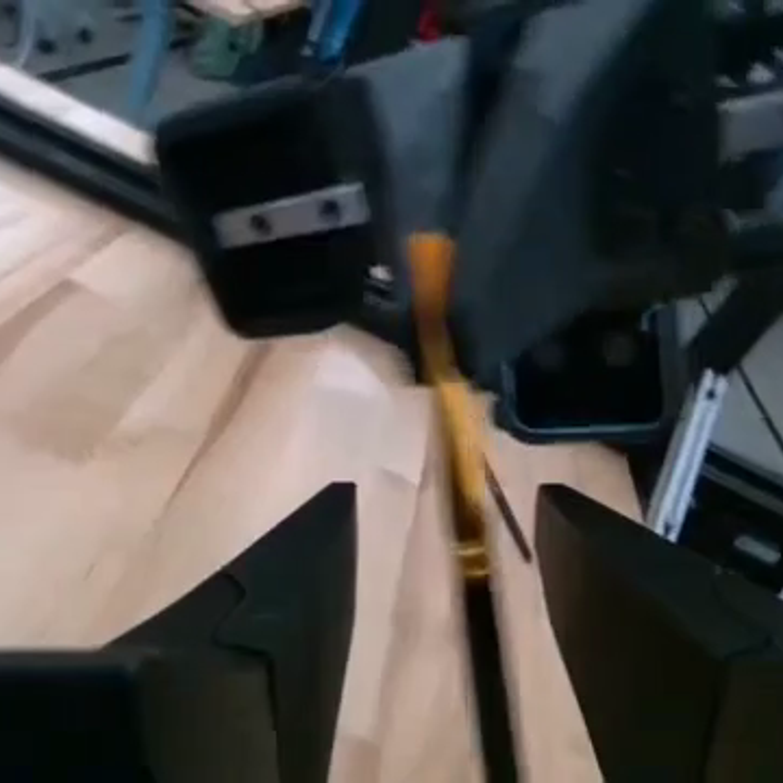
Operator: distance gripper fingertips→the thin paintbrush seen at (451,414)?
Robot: About 0.024 meters.
